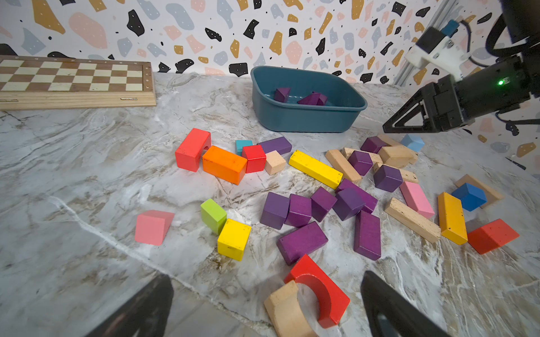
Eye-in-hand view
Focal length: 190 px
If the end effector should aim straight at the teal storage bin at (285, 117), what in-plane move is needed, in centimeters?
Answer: right 3.6, up 1.5
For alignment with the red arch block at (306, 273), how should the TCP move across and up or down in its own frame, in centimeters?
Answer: right 3.9, down 8.0
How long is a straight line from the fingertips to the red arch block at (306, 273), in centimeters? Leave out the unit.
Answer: 11.0
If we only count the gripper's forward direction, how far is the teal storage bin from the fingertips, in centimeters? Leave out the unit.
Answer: 30.6
